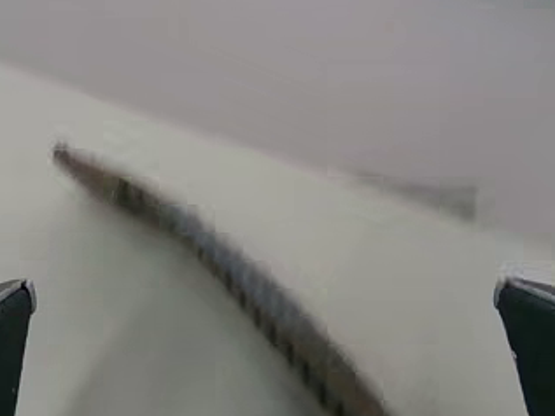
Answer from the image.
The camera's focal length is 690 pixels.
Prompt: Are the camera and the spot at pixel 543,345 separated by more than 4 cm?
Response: yep

